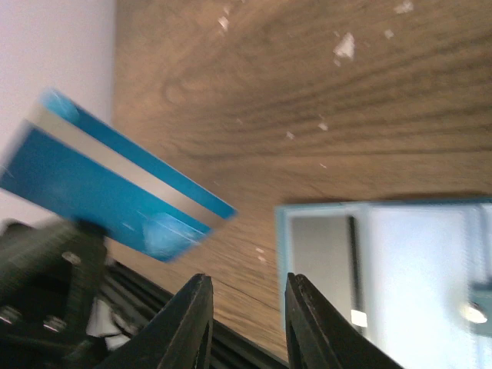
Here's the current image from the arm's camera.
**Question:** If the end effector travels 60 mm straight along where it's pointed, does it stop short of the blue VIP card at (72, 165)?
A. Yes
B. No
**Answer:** B

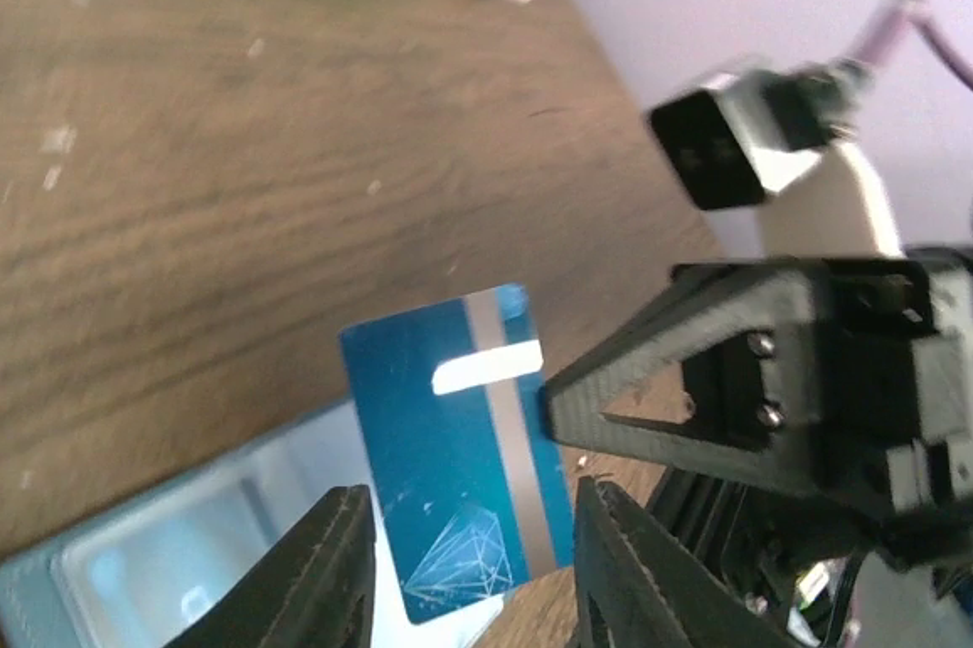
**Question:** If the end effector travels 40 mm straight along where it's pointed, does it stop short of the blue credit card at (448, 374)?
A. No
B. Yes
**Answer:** B

